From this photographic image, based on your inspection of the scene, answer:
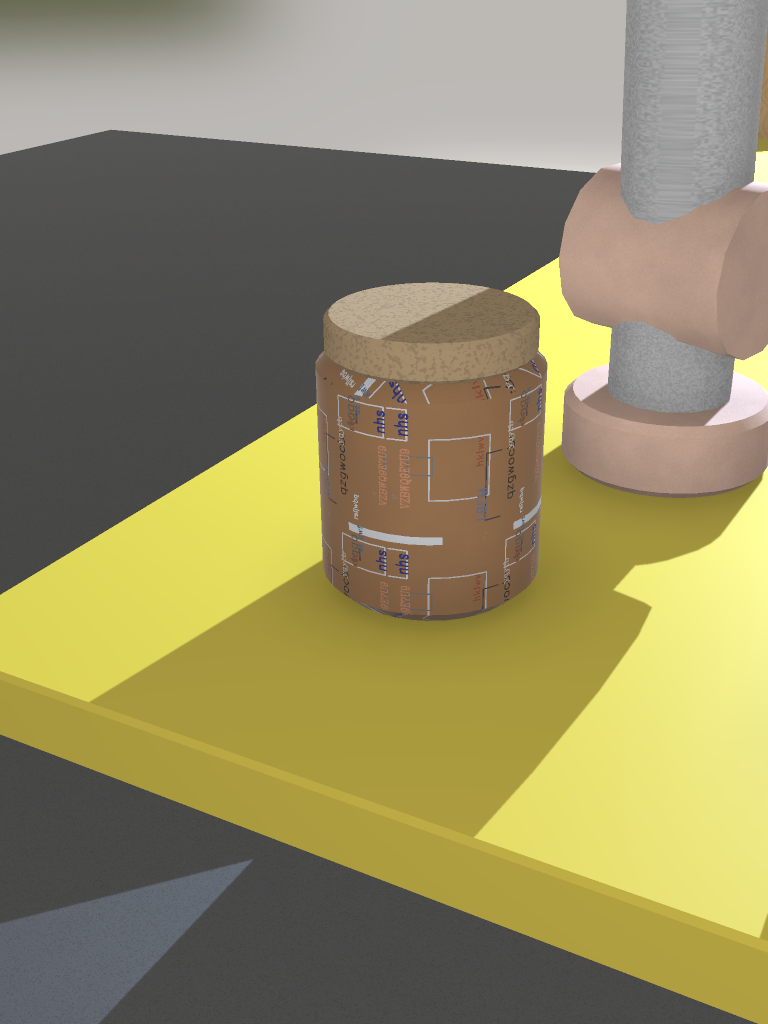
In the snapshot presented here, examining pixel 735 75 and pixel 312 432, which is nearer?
pixel 735 75

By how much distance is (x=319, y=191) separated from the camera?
4.91 m

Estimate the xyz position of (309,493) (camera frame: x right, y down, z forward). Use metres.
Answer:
(-0.034, -0.009, 0.583)

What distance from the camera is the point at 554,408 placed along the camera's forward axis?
676 millimetres

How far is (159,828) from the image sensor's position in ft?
5.07

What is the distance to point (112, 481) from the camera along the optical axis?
97.31 inches

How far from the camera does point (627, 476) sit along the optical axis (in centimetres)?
57.2

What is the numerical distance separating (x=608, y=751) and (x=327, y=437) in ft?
0.50

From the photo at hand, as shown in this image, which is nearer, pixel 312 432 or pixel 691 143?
pixel 691 143

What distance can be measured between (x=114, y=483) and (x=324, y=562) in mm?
2029

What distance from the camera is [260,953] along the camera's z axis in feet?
4.46

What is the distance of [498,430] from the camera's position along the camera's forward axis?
44.5cm

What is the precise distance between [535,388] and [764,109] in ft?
3.61

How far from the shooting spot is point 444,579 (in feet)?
1.52

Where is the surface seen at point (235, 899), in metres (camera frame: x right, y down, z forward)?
(-0.169, 0.440, 1.432)

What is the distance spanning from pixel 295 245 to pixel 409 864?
390.0cm

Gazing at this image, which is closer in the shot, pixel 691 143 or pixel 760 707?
pixel 760 707
